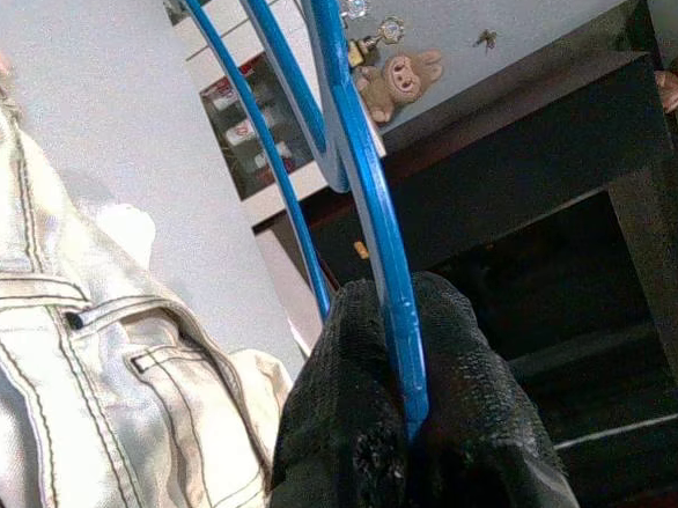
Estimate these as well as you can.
Say the depth of the surface at (x=404, y=335). Answer in cm. Return JSON.
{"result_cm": 6}

How far back from the lens is the surface at (x=186, y=255) in cm? Return JSON.
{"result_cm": 45}

If I'm looking through this camera, how far away is the surface at (x=35, y=442) in cm? Return JSON.
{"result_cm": 15}

How long would a straight line from the surface at (x=257, y=280) to the surface at (x=404, y=335) be in cm? Return JSON.
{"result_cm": 52}

Compute the depth of the surface at (x=93, y=300) in camera coordinates. Answer in cm. Return JSON.
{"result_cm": 21}

